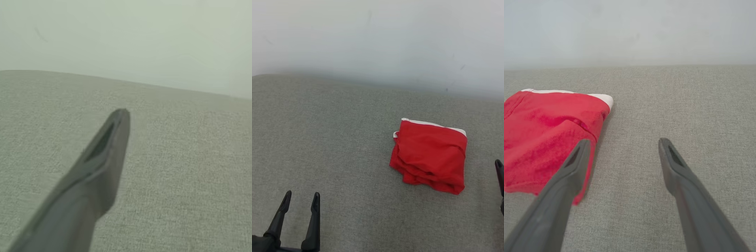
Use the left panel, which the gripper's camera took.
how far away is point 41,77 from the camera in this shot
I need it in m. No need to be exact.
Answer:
Its depth is about 0.53 m.
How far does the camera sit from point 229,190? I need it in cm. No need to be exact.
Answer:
Its depth is about 28 cm.
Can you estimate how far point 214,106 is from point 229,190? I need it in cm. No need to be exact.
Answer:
They're about 18 cm apart.
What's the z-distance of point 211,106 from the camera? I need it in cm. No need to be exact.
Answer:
Roughly 43 cm.
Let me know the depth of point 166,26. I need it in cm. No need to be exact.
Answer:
The camera is 61 cm from point 166,26.
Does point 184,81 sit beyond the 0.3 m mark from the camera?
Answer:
Yes
